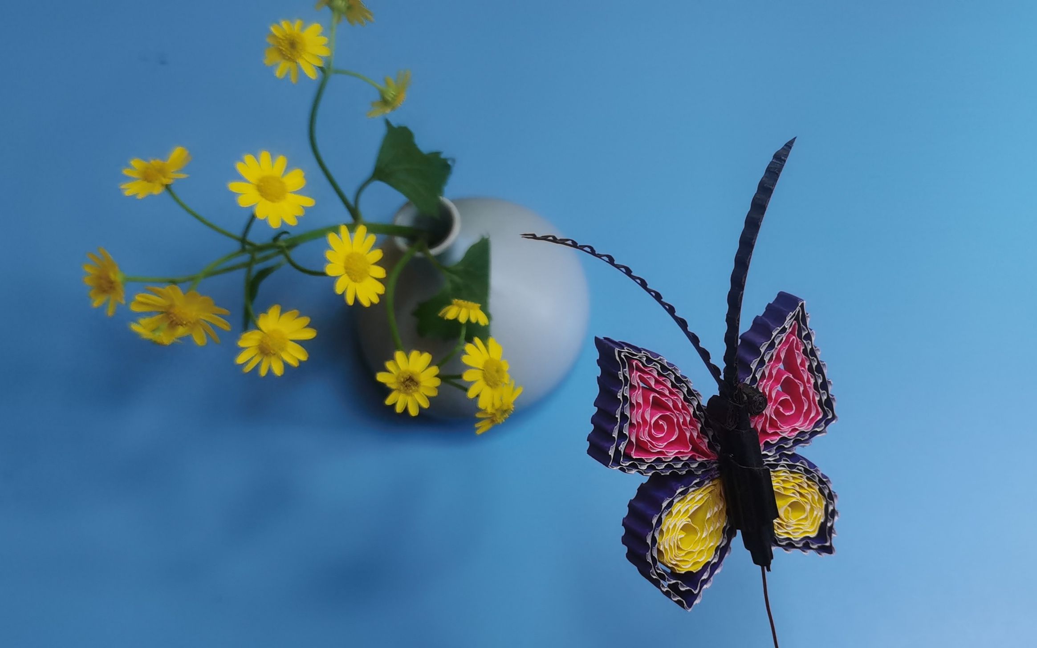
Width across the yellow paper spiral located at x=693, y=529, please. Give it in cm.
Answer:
1.7
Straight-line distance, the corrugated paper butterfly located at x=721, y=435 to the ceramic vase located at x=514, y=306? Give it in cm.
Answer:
11.3
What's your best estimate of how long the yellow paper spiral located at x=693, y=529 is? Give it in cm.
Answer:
2.8
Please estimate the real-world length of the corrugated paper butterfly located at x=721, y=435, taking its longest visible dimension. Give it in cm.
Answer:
13.3
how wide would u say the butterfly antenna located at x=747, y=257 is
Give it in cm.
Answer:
0.4
